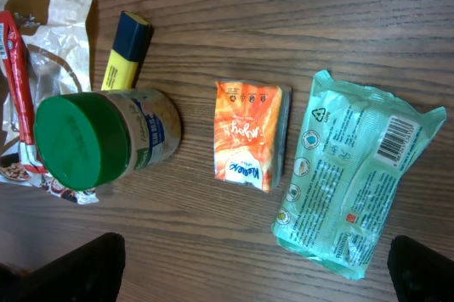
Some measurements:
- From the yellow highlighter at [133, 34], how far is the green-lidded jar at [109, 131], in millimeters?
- approx 93 millimeters
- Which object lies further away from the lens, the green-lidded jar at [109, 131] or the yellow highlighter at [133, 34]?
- Farther: the yellow highlighter
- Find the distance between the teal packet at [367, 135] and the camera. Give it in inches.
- Close to 6.6 inches.
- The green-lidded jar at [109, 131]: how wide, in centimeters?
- About 6.1 centimeters.
